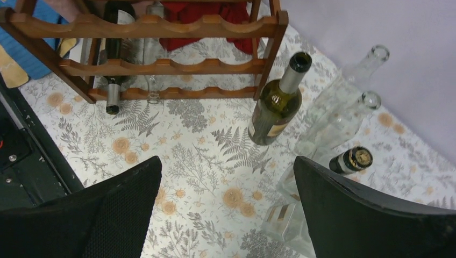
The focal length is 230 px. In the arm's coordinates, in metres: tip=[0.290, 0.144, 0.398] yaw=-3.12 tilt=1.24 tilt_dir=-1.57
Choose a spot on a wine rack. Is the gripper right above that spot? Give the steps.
Wine rack: pixel (27, 29)
Going straight down, the gripper lands at: (221, 202)
Offset right in the image ≈ -0.300 m
Offset up in the image ≈ 0.236 m
Image right, in the arm's axes = (cos(yaw), sin(yaw)) = (cos(-3.12), sin(-3.12)) = (-1.000, -0.022)
Image up, in the arm's axes = (-sin(yaw), cos(yaw)) = (0.022, -1.000)
Move = offset right × image right + offset up × image up = -0.300 × (-1.000, -0.022) + 0.236 × (0.022, -1.000) = (0.305, -0.229) m
Goal = tip + move = (0.290, 0.144) + (0.305, -0.229) = (0.595, -0.085) m
Length of the move = √(0.305² + (-0.229)²) = 0.381 m
Lined up (within 0.02 m)? 0.381 ≥ 0.02, so no
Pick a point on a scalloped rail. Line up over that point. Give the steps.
Scalloped rail: pixel (118, 67)
Going straight down, the gripper lands at: (221, 202)
Offset right in the image ≈ -0.208 m
Offset up in the image ≈ 0.246 m
Image right, in the arm's axes = (cos(yaw), sin(yaw)) = (cos(-3.12), sin(-3.12)) = (-1.000, -0.022)
Image up, in the arm's axes = (-sin(yaw), cos(yaw)) = (0.022, -1.000)
Move = offset right × image right + offset up × image up = -0.208 × (-1.000, -0.022) + 0.246 × (0.022, -1.000) = (0.213, -0.241) m
Goal = tip + move = (0.290, 0.144) + (0.213, -0.241) = (0.503, -0.097) m
Length of the move = √(0.213² + (-0.241)²) = 0.322 m
Lined up to begin with (within 0.02 m)? 0.322 ≥ 0.02, so no
